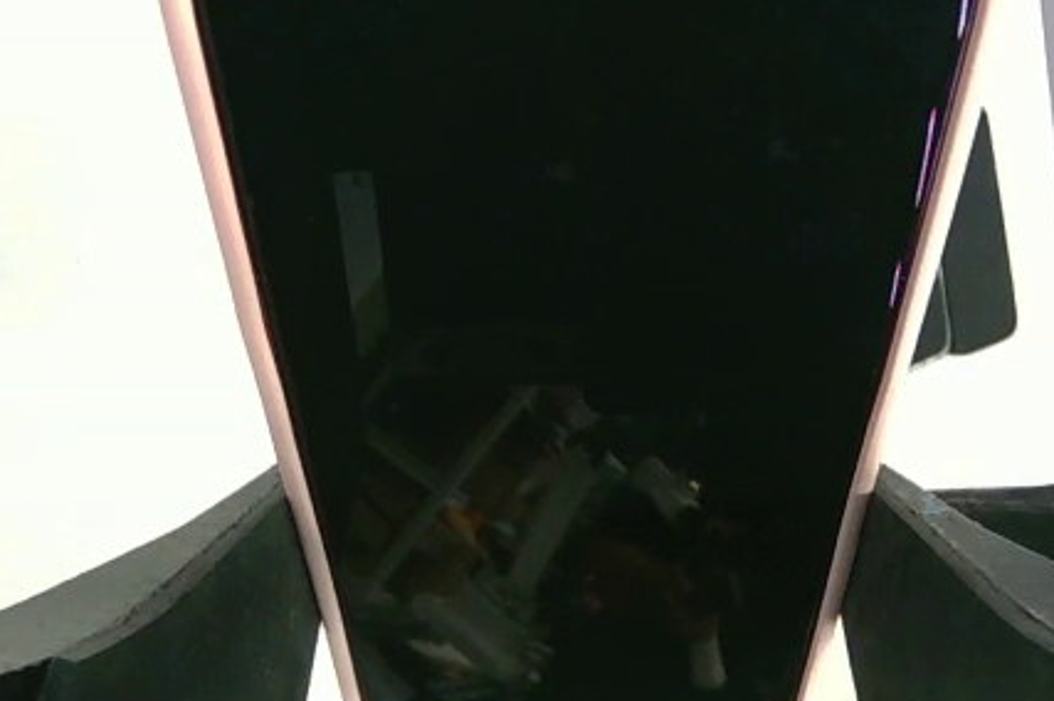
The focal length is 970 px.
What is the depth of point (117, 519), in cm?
29.2
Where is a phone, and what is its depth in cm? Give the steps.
Position in the image: (578, 245)
Edges: (265, 314), (899, 314)
Apparent size = 899 - 265 = 634 px
Real size ≈ 6.9 cm
Distance from the camera = focal length · real size / apparent size = 970 · 6.9 / 634 = 10.6 cm
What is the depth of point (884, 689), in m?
0.118
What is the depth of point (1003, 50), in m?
0.637
